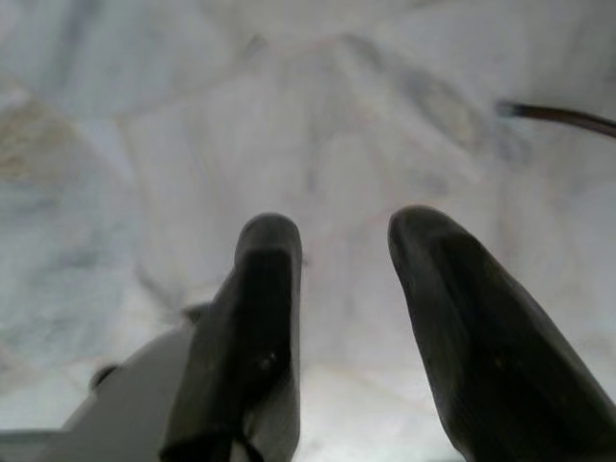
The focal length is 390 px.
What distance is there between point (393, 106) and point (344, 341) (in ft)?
1.328

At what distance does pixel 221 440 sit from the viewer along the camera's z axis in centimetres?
8.2

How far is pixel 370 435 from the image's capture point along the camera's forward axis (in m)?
0.628

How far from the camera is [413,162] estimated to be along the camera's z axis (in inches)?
25.78

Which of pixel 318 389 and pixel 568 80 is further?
pixel 568 80

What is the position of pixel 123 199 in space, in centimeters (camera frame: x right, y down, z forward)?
(-30.9, -4.7, 64.7)

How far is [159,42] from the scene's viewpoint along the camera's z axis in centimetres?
74.3

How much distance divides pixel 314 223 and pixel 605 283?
0.562m

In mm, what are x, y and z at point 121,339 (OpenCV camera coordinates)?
(-304, 181, 631)

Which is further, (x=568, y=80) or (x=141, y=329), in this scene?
(x=568, y=80)

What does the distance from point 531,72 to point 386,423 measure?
0.721 meters

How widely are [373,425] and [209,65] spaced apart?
68.2 centimetres

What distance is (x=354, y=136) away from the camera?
65.7cm

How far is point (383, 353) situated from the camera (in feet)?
2.081

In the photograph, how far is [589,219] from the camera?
737 mm

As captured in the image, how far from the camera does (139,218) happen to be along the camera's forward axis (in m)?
0.643

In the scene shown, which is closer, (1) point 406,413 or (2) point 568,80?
(1) point 406,413

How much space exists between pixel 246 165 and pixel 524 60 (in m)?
0.599

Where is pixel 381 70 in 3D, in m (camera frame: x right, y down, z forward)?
(0.128, -0.275, 0.679)

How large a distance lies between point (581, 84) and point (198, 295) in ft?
2.829

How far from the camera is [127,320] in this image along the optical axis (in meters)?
0.633
